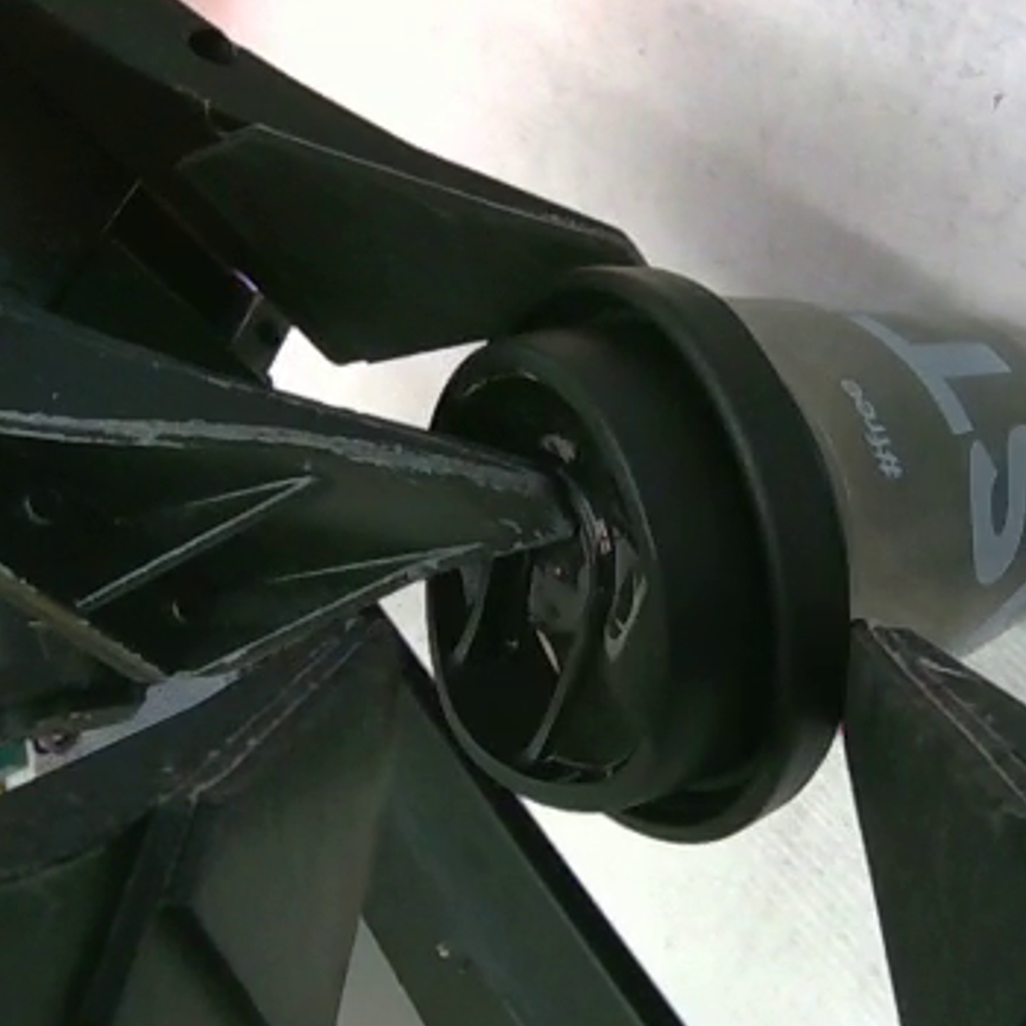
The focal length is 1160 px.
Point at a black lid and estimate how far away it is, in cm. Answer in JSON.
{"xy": [637, 672], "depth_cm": 15.1}
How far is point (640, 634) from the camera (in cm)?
14.9
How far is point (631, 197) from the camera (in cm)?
30.5
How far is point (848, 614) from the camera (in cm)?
14.5
